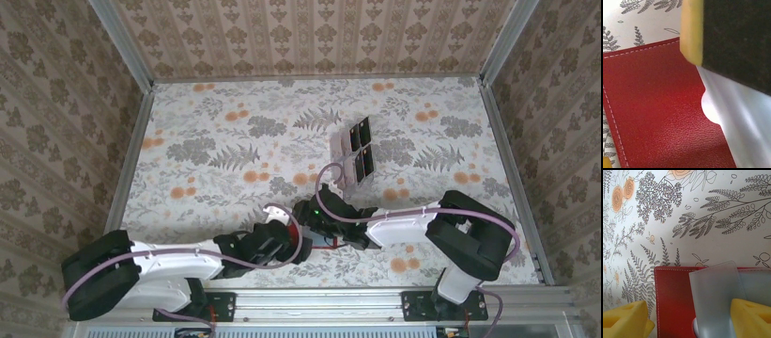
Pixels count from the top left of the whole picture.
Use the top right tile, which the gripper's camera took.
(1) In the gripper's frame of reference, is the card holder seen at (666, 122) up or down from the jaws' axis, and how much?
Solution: up 0.8 cm
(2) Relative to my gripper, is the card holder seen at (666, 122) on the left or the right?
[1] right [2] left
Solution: [2]
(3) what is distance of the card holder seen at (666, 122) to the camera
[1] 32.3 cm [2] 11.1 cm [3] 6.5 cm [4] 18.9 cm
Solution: [2]
